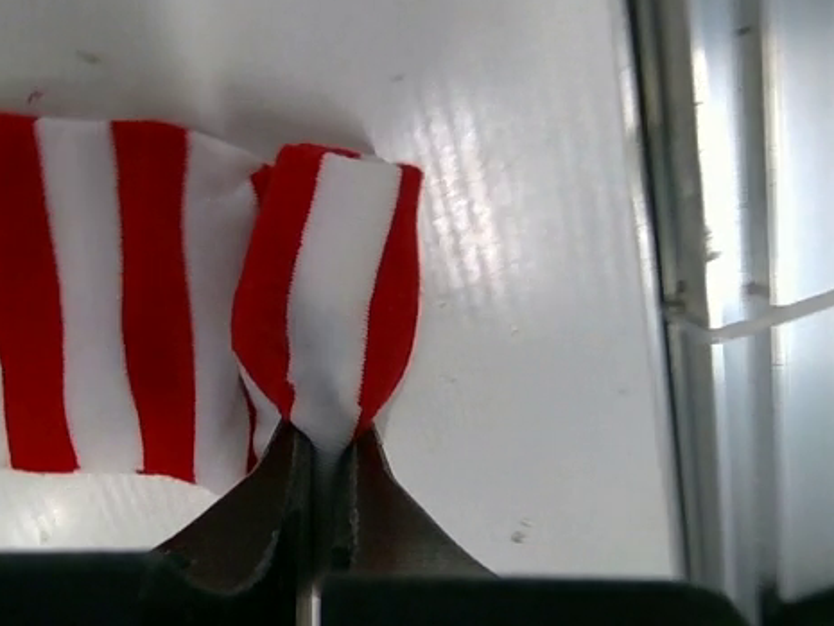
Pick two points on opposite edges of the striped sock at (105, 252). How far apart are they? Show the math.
Actual span ≈ 7.7 cm
Edge pixels: (102, 469), (107, 121)
Span in pixels = sqrt((107 - 102)^2 + (469 - 121)^2) = 348 px
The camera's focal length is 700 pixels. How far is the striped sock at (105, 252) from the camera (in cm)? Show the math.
Depth = focal length * actual span / span in pixels = 700 * 7.7 / 348 = 15.5 cm
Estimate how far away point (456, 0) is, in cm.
14.7
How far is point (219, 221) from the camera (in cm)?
14.6
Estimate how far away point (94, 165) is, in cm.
14.1
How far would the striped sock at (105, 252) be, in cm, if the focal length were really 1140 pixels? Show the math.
Depth = focal length * actual span / span in pixels = 1140 * 7.7 / 348 = 25.2 cm
